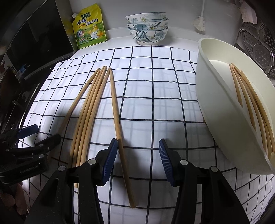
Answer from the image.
> Can you tell how far the checked cloth seen at (x=154, y=89) is from the camera? Report lengths in metres.
0.171 meters
> distance camera the surface at (x=85, y=113)
Report lengths in metres.
0.156 meters
> Verify: the surface at (x=92, y=50) has smaller depth from the camera than the surface at (x=94, y=73). Reply YES or NO.
NO
> Need the farther of the surface at (x=76, y=39) and the surface at (x=63, y=66) from the camera.
the surface at (x=76, y=39)
